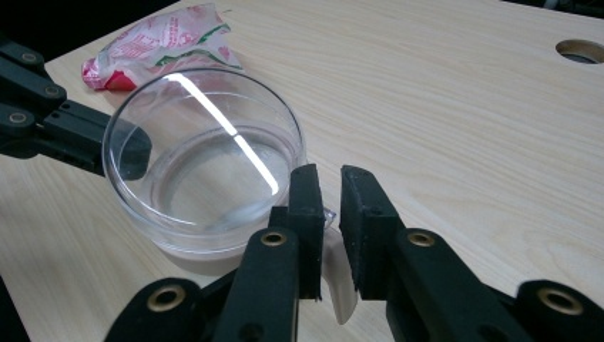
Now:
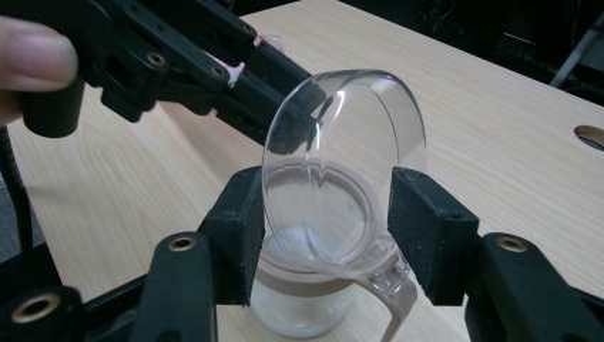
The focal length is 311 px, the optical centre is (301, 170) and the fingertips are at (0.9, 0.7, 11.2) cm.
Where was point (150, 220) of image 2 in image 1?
[103, 221]
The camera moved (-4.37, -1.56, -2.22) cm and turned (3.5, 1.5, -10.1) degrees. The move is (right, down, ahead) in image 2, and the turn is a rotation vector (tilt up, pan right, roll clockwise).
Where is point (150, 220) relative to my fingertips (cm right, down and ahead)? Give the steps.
Match in image 1: (103, 221)
Lens distortion: small
Corrected for the turn = (103, 221) rotated by (-3.5, -1.5, 10.1) degrees = (82, 204)
Disparity in x = 82 - 150 = -68 px
Pixels from centre = 82 - 301 = -219 px
Depth = (focal length * move right - pixels from centre * move ahead) / disparity = (311 * (-4.37) - (-219) * (-2.22)) / (-68) = (-1359.07 - 486.18) / (-68) = -1845.25 / (-68) = 27.1 cm
Right of the camera = (x - centre x) * depth / focal length = (150 - 301) * 27.1 / 311 = -13.2 cm
Down from the camera = (y - centre y) * depth / focal length = (220 - 170) * 27.1 / 311 = 4.4 cm
From the fingertips = (right, down, depth) - fingertips = (-13.2, 4.4, 27.1) - (0.9, 0.7, 11.2) = (-14.1, 3.7, 15.9) cm
Would closing now pinch that exact spot? no
